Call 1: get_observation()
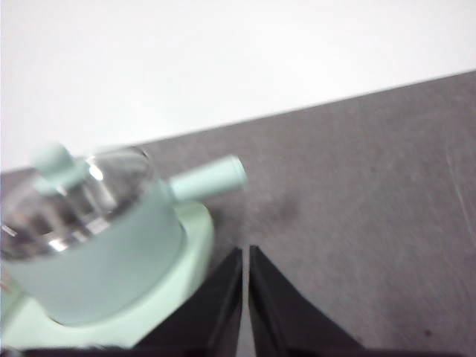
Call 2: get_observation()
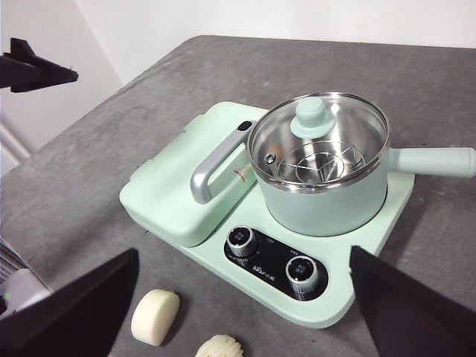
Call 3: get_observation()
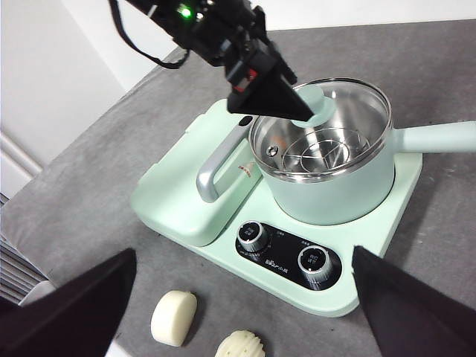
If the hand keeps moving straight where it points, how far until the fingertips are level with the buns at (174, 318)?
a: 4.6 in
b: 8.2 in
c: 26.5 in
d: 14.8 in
b
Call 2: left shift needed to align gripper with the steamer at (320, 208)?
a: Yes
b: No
b
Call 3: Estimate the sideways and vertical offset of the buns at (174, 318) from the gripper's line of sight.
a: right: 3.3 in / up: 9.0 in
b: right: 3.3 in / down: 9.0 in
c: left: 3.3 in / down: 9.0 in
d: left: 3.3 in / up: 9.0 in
c
